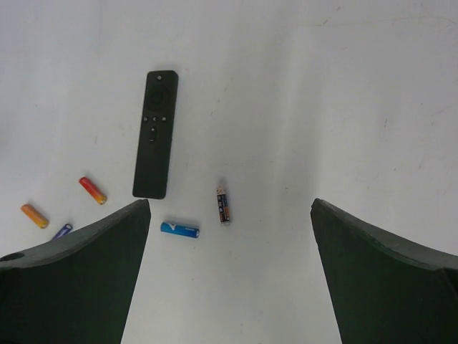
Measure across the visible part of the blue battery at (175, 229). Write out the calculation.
True span ≈ 4.4 cm
Opposite edges: (161, 226), (199, 234)
Span in the image = √((199 − 161)² + (234 − 226)²) = 39 px
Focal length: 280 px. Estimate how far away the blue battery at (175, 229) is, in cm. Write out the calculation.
Distance from the camera = focal length × true span ÷ span in the image = 280 × 4.4 ÷ 39 = 31.6 cm
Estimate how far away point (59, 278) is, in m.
0.073
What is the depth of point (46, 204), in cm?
35.9
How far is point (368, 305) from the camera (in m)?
0.088
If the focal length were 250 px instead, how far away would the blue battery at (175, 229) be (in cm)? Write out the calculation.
Distance from the camera = focal length × true span ÷ span in the image = 250 × 4.4 ÷ 39 = 28.2 cm
